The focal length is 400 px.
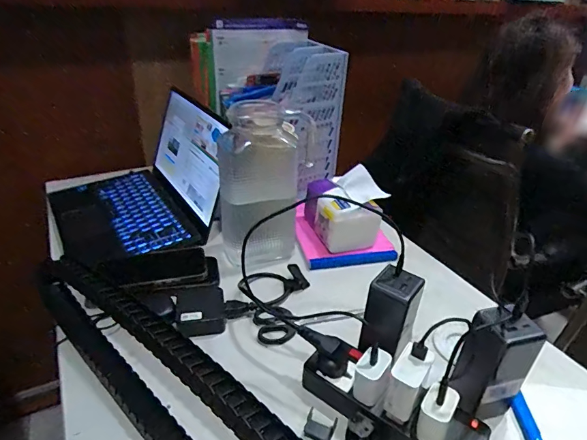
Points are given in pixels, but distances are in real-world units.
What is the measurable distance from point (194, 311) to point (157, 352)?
151mm

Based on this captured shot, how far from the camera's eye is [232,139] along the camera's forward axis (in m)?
0.632

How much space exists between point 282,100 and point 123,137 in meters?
0.441

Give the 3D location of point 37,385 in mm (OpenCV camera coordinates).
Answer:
(-759, 491, 1199)

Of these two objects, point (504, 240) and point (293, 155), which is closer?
point (293, 155)

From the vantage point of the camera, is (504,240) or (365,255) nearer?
(365,255)

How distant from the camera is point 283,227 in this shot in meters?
0.687

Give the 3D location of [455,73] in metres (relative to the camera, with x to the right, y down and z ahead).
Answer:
(0.570, -0.516, 1.417)

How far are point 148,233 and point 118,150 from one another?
39.6cm

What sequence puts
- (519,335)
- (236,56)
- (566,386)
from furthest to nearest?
(236,56) > (566,386) > (519,335)

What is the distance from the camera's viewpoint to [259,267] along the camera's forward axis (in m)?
0.701

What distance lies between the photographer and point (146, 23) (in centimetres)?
98.5

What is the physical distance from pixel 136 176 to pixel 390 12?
0.866m

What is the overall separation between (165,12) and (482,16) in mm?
1020

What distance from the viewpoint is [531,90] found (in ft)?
3.130

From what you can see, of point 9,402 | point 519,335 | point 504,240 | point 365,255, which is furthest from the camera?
point 9,402

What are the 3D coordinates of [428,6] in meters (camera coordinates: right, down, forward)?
(0.416, -0.658, 1.242)

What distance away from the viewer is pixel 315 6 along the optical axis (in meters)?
1.066

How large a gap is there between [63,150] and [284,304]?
22.93 inches

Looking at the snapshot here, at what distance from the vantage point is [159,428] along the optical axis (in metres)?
0.417

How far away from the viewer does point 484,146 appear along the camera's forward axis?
3.331 ft

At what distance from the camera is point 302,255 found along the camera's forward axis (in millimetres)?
702

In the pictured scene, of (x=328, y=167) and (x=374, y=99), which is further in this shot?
(x=374, y=99)
